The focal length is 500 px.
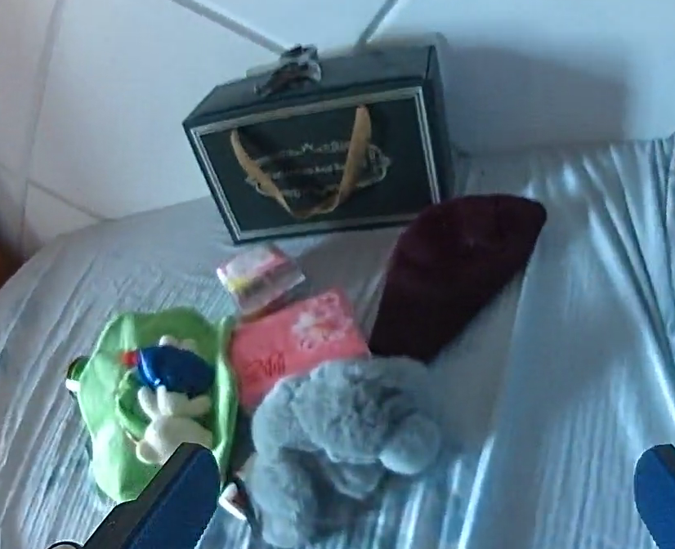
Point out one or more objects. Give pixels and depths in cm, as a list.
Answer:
- grey plush toy (348,438): 31.4 cm

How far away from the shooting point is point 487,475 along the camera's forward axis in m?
0.334

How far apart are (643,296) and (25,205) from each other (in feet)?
3.211

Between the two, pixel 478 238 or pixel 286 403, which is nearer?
pixel 286 403

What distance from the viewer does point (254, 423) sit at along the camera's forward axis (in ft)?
1.176

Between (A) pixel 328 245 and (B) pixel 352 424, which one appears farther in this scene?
(A) pixel 328 245

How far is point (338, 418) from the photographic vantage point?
0.316 meters

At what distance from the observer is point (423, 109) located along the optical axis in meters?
0.471

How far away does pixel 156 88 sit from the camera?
651 millimetres

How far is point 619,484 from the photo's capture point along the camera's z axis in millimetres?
294

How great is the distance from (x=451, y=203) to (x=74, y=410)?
1.537ft

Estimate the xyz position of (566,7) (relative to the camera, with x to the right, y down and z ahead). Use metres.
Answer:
(0.261, -0.330, 0.503)

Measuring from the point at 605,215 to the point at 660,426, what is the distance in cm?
25.8

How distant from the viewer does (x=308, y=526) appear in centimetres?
33.3

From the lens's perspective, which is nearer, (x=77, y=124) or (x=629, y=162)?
(x=629, y=162)

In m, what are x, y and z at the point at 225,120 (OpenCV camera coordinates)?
(-0.124, -0.164, 0.517)

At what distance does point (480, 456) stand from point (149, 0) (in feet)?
2.131

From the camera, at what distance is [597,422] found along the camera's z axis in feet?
1.099
